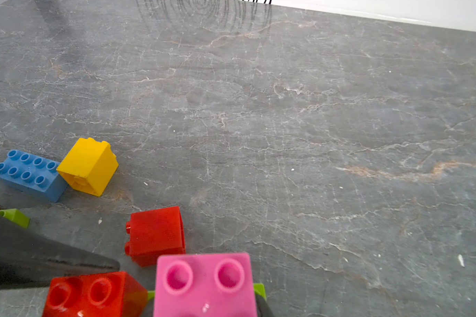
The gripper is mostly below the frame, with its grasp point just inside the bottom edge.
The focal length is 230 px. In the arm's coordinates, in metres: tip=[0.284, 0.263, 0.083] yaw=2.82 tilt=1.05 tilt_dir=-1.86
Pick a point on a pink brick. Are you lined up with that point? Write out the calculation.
Pink brick: pixel (205, 315)
Where the gripper would land if lowered vertically: (206, 308)
Offset right in the image: about 0.002 m
Offset up in the image: about -0.005 m
Image right, in the arm's axes = (cos(yaw), sin(yaw)) = (cos(2.82), sin(2.82)) = (-0.949, 0.316)
Image up, in the arm's axes = (-sin(yaw), cos(yaw)) = (-0.316, -0.949)
Move = offset right * image right + offset up * image up = 0.002 * (-0.949, 0.316) + (-0.005) * (-0.316, -0.949) = (0.000, 0.005) m
Target = tip + move = (0.284, 0.263) + (0.000, 0.005) = (0.284, 0.268) m
Length of the move = sqrt(0.000^2 + 0.005^2) = 0.005 m
Lined up (within 0.02 m)? 0.005 < 0.02, so yes
